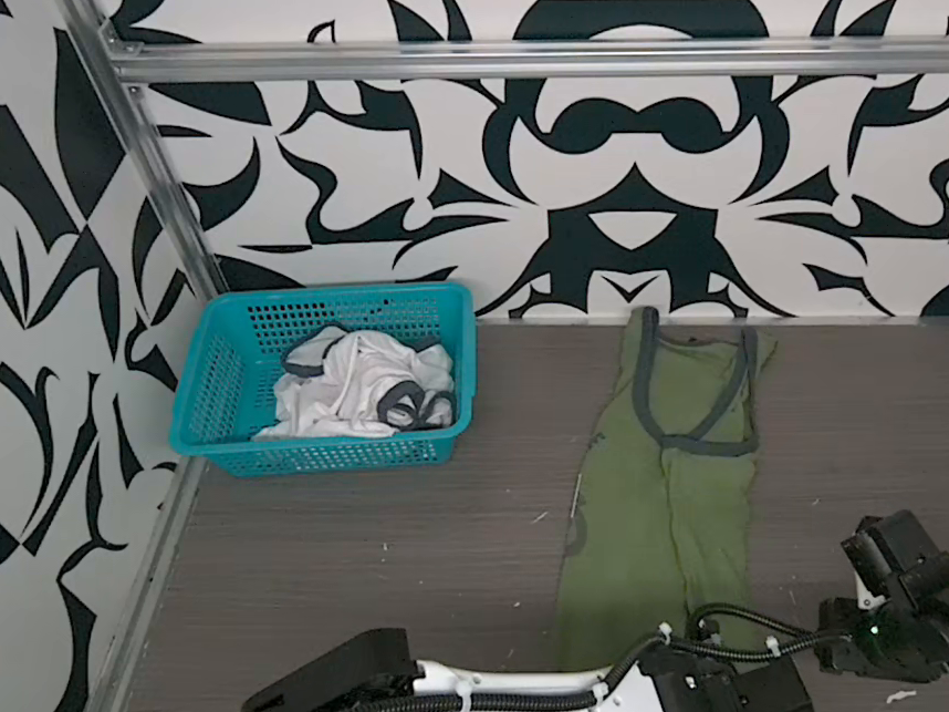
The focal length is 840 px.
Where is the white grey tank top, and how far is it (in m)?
(334, 382), 1.033 m
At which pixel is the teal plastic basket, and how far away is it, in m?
(231, 357), 1.127 m
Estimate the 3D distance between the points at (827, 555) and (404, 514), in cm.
51.7
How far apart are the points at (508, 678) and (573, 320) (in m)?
0.827
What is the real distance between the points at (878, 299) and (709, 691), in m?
0.808
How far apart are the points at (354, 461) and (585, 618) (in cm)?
35.5
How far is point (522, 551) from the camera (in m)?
0.998
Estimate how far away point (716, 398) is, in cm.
113.0
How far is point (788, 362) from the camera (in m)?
1.232
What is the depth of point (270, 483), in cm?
104.1
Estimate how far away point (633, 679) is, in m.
0.563
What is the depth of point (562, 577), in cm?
96.4
